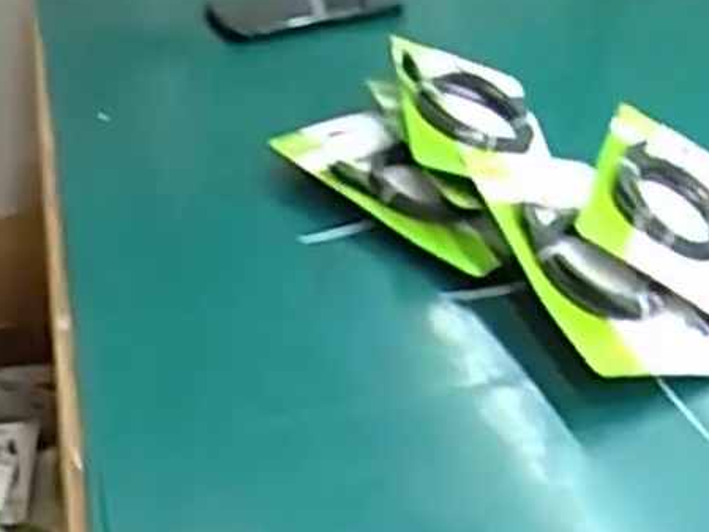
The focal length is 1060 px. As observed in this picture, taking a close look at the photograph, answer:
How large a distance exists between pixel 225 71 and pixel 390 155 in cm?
43.1

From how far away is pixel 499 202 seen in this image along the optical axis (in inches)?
24.08

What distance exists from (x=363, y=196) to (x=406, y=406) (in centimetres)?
14.7

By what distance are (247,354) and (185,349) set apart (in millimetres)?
97

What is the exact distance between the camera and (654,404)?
1.737ft

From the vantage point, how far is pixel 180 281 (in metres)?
1.05

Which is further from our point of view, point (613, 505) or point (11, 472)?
point (11, 472)

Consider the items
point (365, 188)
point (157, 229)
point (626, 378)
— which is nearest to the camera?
point (626, 378)

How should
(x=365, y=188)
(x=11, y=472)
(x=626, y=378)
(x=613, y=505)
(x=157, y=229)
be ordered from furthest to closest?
(x=157, y=229), (x=11, y=472), (x=365, y=188), (x=626, y=378), (x=613, y=505)

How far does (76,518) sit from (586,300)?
27.7 centimetres

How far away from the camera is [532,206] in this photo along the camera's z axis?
1.999 feet

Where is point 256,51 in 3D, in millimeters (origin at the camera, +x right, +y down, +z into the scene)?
(-94, -207, 1021)

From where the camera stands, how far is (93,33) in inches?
43.47

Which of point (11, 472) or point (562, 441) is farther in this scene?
point (11, 472)

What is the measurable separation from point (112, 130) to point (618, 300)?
0.74 metres

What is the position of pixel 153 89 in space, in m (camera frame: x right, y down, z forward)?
(-0.210, -0.185, 1.111)

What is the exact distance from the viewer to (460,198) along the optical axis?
62.5 cm

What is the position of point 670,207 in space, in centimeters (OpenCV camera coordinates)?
(18.8, -3.5, 63.0)

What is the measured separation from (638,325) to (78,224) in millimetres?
843

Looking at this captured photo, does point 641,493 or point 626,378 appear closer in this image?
point 641,493

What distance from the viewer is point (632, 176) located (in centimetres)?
64.0

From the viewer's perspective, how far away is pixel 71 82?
1.13 metres

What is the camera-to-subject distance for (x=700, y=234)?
62.2 centimetres
